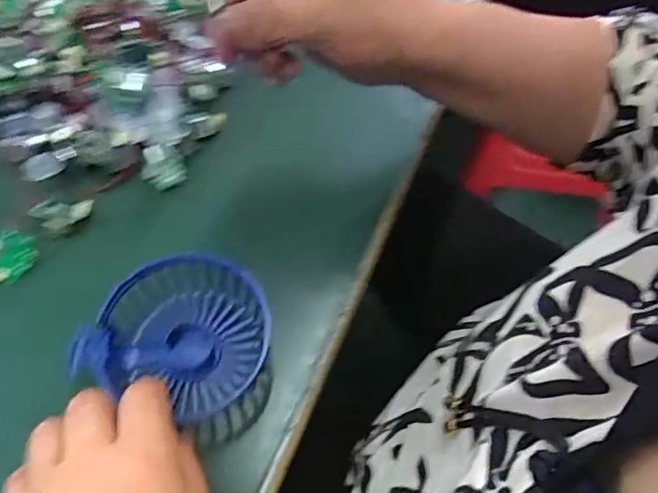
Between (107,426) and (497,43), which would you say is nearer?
(107,426)

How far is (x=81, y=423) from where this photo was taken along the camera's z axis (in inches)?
8.92

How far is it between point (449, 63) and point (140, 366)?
0.789 ft

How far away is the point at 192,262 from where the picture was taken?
0.300 meters

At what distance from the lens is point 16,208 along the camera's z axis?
1.169 feet

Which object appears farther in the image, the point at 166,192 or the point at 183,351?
the point at 166,192

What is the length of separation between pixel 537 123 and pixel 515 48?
0.197 ft

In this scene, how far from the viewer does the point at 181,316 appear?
308mm

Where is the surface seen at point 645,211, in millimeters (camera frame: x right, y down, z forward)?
(154, -17, 280)

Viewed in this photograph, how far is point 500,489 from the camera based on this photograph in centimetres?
27.7

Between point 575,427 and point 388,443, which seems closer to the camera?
point 575,427

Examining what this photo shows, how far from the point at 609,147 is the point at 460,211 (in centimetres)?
25.8

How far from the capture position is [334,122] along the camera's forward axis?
0.426 m

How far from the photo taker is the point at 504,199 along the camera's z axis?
1173 millimetres

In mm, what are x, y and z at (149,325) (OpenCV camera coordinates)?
(-102, 45, 306)

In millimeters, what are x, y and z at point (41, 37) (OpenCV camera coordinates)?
(-200, -145, 369)

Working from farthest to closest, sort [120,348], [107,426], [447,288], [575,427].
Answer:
[447,288] → [120,348] → [575,427] → [107,426]

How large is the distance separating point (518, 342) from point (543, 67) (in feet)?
0.554

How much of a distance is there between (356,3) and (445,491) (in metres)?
0.269

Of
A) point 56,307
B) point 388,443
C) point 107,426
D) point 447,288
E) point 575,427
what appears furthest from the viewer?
point 447,288

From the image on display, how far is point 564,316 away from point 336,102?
0.732 feet

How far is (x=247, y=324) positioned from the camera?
0.312 metres

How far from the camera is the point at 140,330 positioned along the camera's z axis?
0.306 metres
